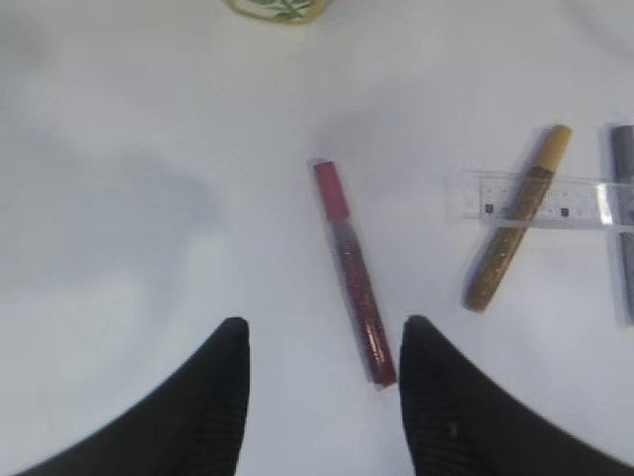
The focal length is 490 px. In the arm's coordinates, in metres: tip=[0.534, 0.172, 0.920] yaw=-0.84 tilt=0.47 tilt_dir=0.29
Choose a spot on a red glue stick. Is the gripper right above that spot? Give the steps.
Red glue stick: pixel (354, 273)
Going straight down, the gripper lands at: (264, 293)
Gap right in the image: about 0.048 m
Gap up in the image: about 0.012 m
Image right, in the arm's axes = (cos(yaw), sin(yaw)) = (cos(-0.84), sin(-0.84)) = (0.667, -0.745)
Image up, in the arm's axes = (-sin(yaw), cos(yaw)) = (0.745, 0.667)
Move = gap right * image right + gap up * image up = 0.048 * (0.667, -0.745) + 0.012 * (0.745, 0.667) = (0.041, -0.028) m
Goal = tip + move = (0.534, 0.172) + (0.041, -0.028) = (0.575, 0.144) m
Length of the move = sqrt(0.041^2 + (-0.028)^2) = 0.050 m
Lined up (within 0.02 m)? 0.050 >= 0.02, so no
